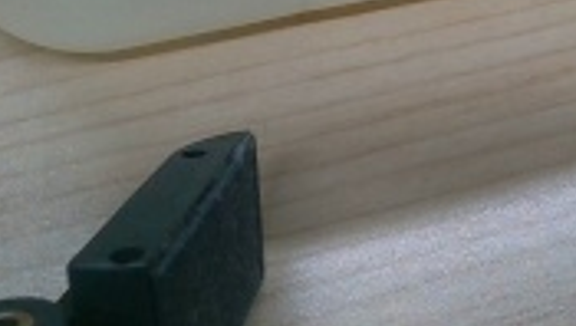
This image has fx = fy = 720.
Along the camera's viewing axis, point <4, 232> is 0.119 metres out.
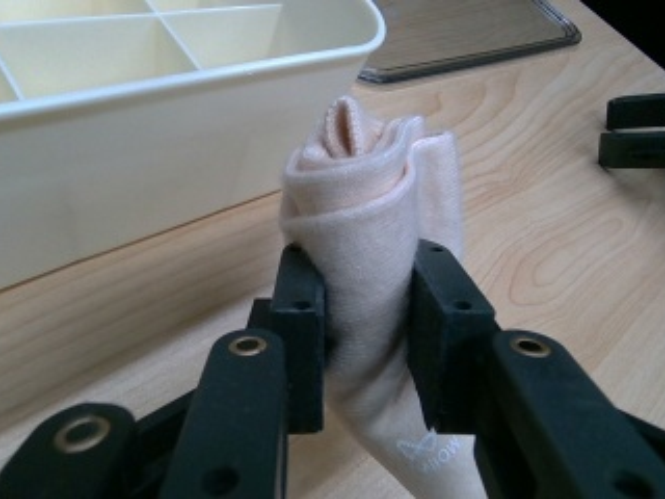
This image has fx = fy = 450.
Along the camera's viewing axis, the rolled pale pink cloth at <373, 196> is 0.085 metres out.
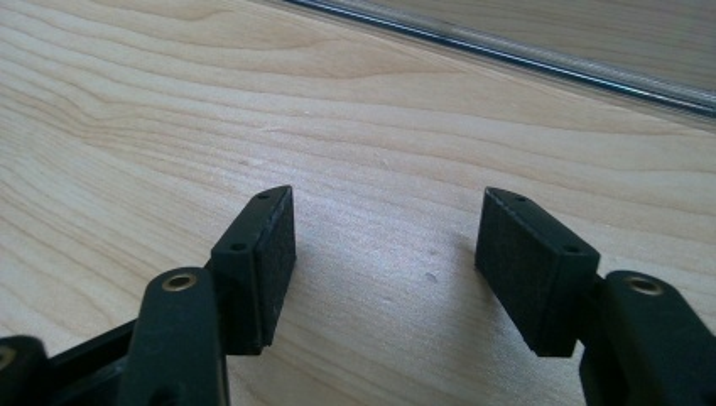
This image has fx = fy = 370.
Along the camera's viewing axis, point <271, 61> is 0.148 metres out.
